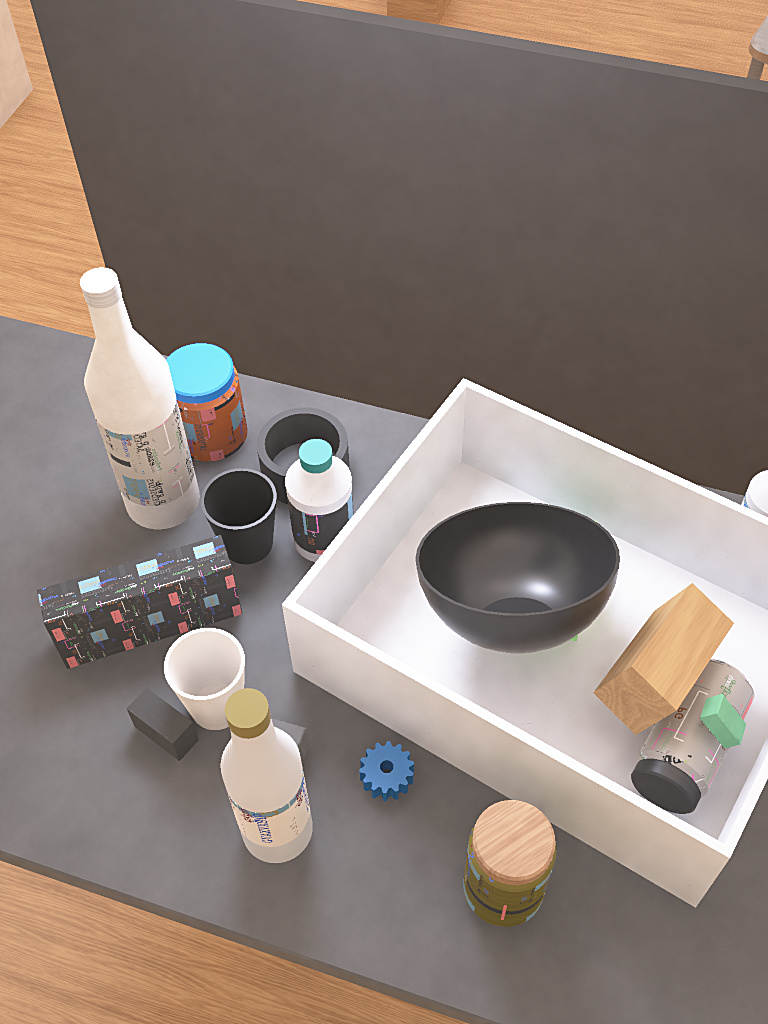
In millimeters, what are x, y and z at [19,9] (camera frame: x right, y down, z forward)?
(-1044, -1439, 3268)

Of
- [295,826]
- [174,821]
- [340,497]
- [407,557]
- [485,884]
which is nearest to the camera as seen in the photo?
[485,884]

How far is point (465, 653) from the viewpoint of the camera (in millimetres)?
1059

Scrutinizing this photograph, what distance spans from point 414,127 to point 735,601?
2.249 feet

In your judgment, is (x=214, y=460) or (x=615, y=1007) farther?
(x=214, y=460)

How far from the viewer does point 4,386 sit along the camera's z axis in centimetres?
126.6

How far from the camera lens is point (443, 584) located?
40.40 inches

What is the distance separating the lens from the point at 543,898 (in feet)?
3.053

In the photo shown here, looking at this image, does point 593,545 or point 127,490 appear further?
point 127,490

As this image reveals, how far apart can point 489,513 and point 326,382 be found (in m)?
0.808

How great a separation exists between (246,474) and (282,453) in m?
0.112

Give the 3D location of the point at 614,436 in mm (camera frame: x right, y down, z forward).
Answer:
(342, -112, 1692)

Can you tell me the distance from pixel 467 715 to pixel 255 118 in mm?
876

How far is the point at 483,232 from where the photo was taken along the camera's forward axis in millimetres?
1466

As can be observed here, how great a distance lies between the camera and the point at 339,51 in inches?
52.05

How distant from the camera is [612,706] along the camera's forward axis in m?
0.953

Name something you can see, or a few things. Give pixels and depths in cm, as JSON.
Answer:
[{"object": "jar", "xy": [509, 863], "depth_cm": 83.1}, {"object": "bottle", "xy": [318, 498], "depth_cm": 104.4}]

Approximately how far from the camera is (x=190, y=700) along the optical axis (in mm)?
955
